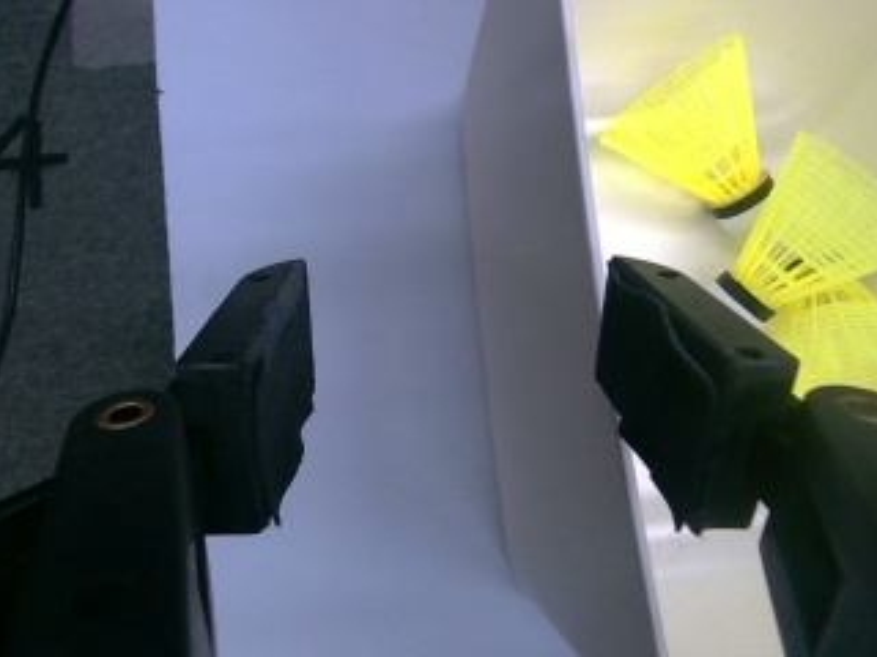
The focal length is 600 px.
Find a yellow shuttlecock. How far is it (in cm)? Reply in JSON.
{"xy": [683, 130], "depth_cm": 23.8}
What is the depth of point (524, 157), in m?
0.16
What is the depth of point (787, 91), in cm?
28.2
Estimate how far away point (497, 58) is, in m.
0.19
